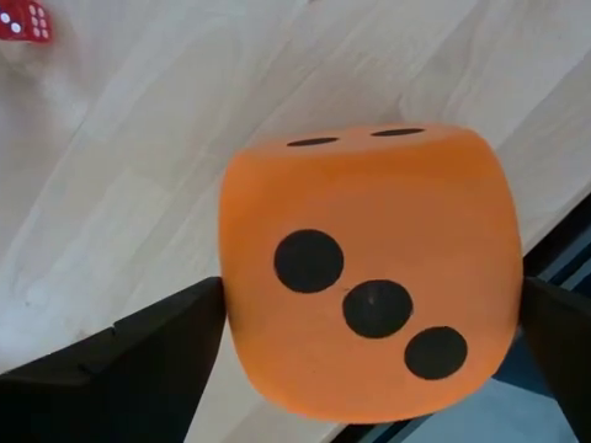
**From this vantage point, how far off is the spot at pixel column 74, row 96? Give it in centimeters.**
16.2

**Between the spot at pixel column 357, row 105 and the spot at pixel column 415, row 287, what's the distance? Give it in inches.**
3.7

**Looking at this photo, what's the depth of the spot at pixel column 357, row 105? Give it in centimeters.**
16.1

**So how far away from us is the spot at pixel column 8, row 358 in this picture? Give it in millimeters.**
209

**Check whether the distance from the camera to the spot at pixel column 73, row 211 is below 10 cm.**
no

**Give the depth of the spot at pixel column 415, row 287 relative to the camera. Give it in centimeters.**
9.2

